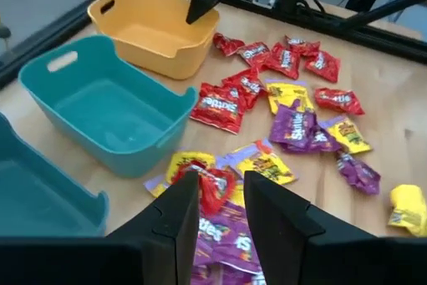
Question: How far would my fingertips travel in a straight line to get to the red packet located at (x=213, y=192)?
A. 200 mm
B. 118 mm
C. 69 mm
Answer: A. 200 mm

